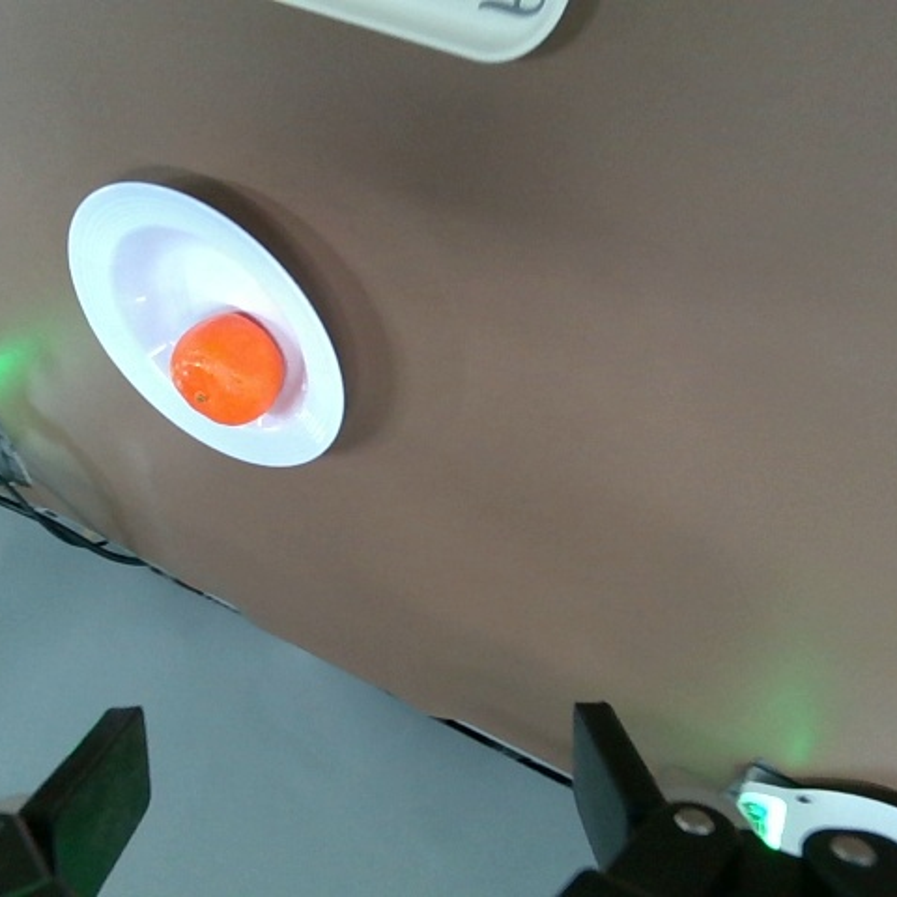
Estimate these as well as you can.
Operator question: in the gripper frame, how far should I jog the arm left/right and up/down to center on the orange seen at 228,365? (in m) It's 0.102 m left and 0.080 m up.
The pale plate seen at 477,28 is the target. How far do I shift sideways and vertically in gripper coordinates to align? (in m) You'd move 0.040 m right and 0.217 m up.
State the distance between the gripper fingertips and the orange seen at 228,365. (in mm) Roughly 336 mm.
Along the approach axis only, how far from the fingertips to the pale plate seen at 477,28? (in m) 0.157 m from the fingertips.
